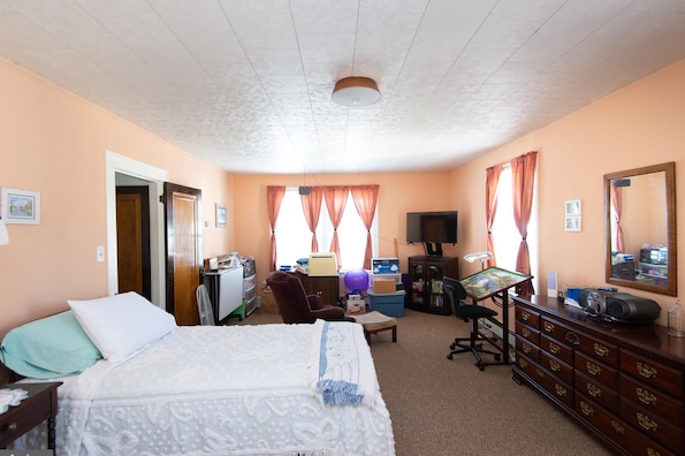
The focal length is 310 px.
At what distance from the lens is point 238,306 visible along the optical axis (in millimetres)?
5270

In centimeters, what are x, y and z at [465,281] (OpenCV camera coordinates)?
(157, 68, 393)

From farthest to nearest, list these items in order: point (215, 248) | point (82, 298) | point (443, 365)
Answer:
point (215, 248) > point (443, 365) > point (82, 298)

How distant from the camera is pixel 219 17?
64.6 inches

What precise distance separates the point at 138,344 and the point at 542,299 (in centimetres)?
351

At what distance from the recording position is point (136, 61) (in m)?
2.05

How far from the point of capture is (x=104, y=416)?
171cm

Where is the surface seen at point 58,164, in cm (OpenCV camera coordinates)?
(-218, -49, 237)

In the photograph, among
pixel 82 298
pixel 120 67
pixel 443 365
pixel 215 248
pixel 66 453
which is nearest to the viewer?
pixel 66 453

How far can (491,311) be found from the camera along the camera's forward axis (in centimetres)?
368

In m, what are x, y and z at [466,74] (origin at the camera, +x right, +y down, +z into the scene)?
(0.91, -1.13, 2.28)

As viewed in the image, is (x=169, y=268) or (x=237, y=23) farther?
(x=169, y=268)

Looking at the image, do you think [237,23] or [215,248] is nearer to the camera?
[237,23]

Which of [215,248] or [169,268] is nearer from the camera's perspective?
[169,268]

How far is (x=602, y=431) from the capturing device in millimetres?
2114

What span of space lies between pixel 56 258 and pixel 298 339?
6.35ft

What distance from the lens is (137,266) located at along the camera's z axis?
3832 mm

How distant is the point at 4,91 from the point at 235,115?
155cm

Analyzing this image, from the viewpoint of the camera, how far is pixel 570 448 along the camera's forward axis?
2175 millimetres

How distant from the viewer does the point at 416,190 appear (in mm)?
6322

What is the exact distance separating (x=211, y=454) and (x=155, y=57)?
7.97 feet

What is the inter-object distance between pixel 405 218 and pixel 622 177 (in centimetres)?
389

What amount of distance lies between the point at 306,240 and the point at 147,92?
4.15 meters
